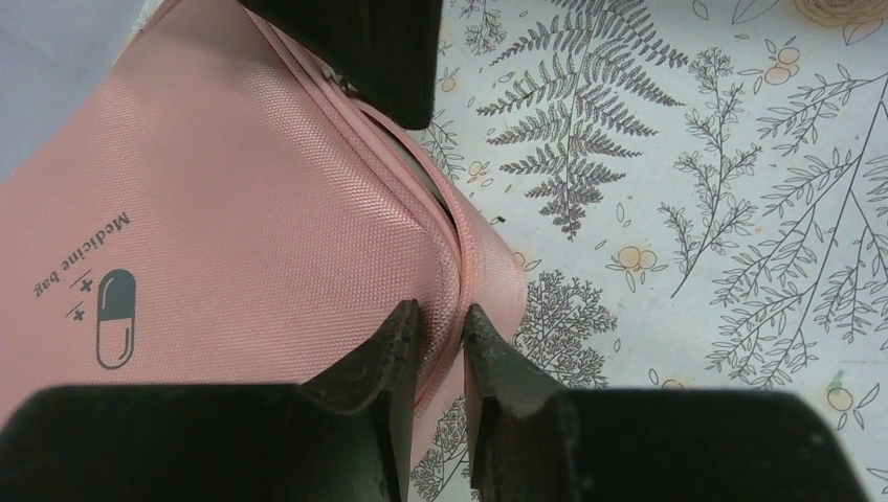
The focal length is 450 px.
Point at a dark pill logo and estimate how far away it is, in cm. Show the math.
Pixel: (115, 316)
Opposite edges: (114, 368), (117, 269)
Apparent size = √((117 - 114)² + (368 - 269)²) = 99 px
True size ≈ 4.1 cm
Distance = focal length · true size / apparent size = 450 · 4.1 / 99 = 18.6 cm
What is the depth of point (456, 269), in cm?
14.3
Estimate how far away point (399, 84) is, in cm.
16.3
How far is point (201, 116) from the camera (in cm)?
18.7
